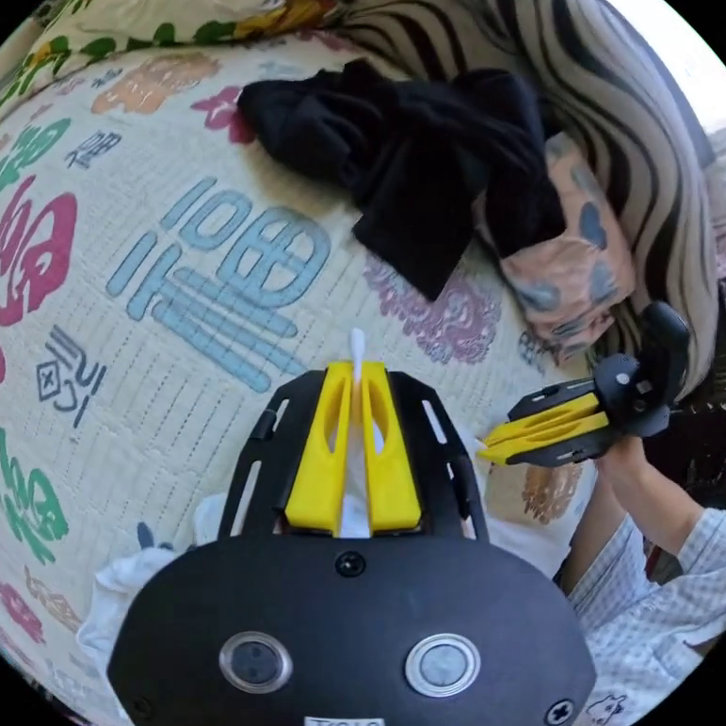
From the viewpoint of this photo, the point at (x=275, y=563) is 4.6 centimeters away.
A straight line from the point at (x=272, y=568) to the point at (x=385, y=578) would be 2.4 centimeters long.
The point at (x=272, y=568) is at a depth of 4.5 centimeters.
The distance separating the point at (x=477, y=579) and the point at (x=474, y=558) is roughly 0.5 centimeters.
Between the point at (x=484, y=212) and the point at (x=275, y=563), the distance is 35.6 centimeters.
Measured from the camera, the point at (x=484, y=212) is 26.8 centimeters away.
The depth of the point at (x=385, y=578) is 4.4 centimeters.
